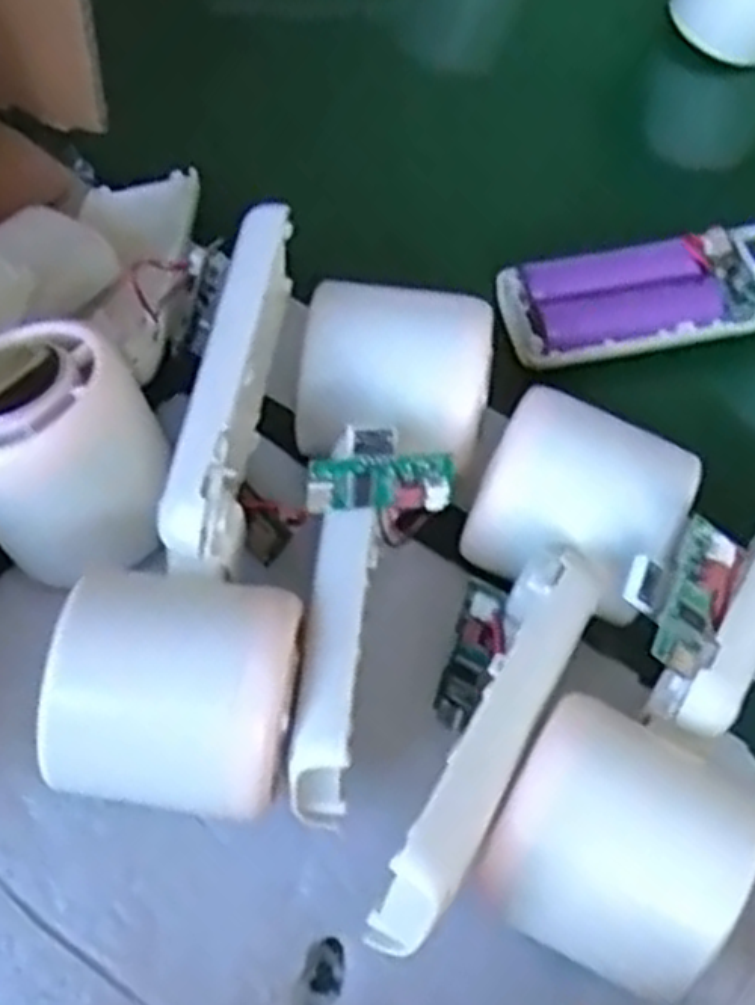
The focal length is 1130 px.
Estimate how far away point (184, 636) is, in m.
0.277
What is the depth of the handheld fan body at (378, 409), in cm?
31.0
